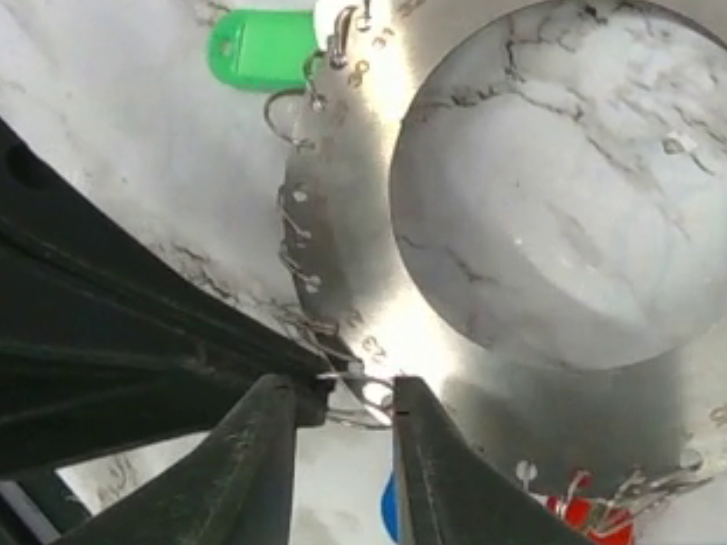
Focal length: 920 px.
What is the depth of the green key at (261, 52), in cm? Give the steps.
True size ≈ 2.2 cm
Edge pixels: (261, 10), (261, 90)
Size in the image = 90 - 10 = 80 px
Distance = focal length * true size / size in the image = 920 * 2.2 / 80 = 25.3 cm
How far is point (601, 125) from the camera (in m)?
0.225
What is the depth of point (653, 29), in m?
0.217
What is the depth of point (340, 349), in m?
0.215
